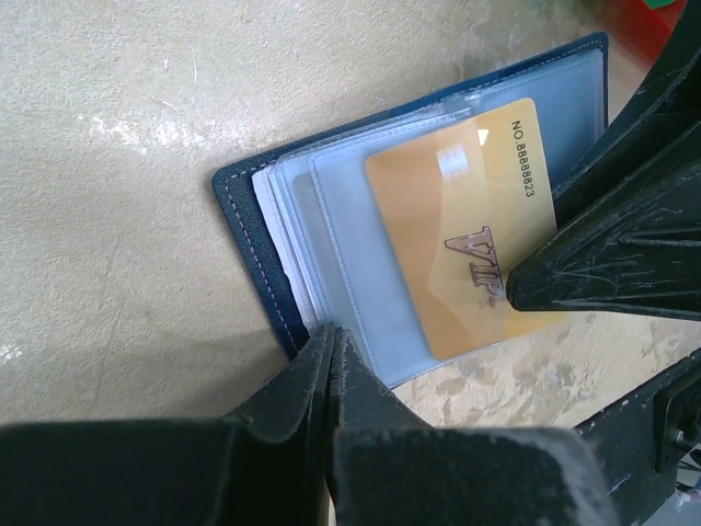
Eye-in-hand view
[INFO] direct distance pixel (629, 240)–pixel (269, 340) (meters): 0.114
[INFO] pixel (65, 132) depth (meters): 0.104
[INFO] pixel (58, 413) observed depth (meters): 0.113
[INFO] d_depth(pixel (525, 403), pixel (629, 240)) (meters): 0.115
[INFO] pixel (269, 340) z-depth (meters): 0.144
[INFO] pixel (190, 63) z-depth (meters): 0.116
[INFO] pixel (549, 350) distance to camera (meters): 0.240
